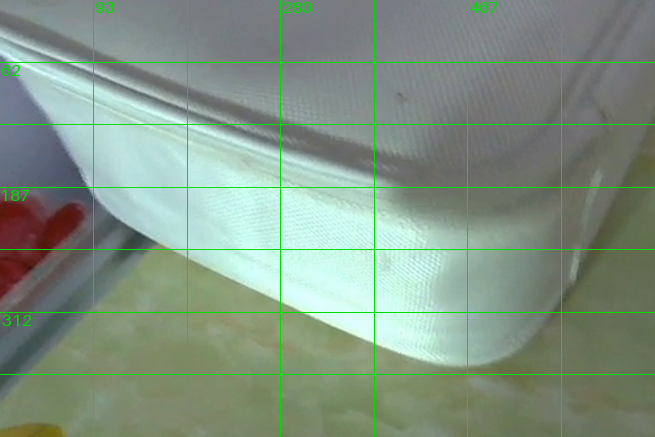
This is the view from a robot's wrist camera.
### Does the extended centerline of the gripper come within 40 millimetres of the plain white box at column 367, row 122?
Yes.

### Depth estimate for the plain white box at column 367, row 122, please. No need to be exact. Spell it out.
One hundred fifty-four millimetres.

